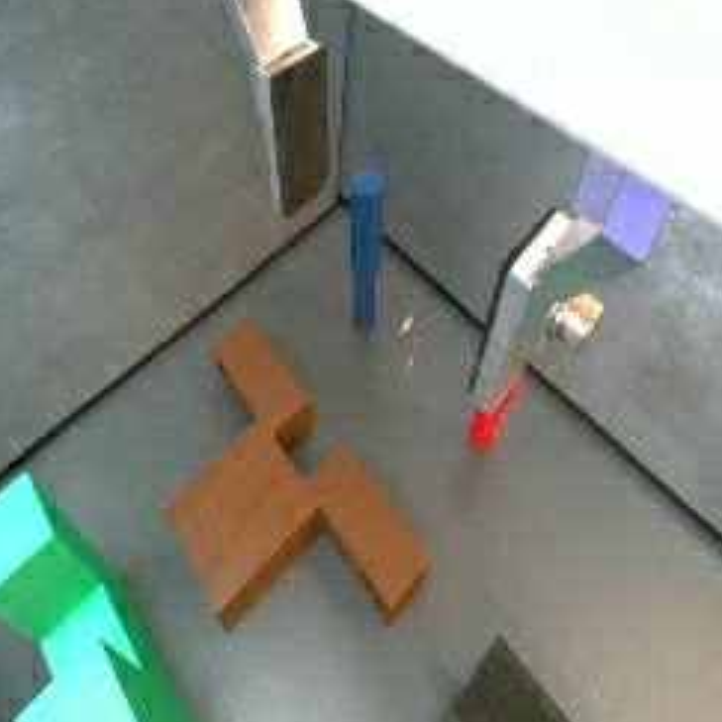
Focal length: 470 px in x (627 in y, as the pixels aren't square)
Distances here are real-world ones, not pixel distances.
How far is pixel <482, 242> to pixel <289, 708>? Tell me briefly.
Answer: Straight-line distance, pixel <482, 242> to pixel <289, 708>: 10.9 inches.
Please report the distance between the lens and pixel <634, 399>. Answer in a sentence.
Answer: Pixel <634, 399> has a depth from the camera of 11.9 inches.
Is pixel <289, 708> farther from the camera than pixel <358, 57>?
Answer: no
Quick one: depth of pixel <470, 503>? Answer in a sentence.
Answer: In camera coordinates, pixel <470, 503> has a depth of 11.9 inches.
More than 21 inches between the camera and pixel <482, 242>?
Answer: no
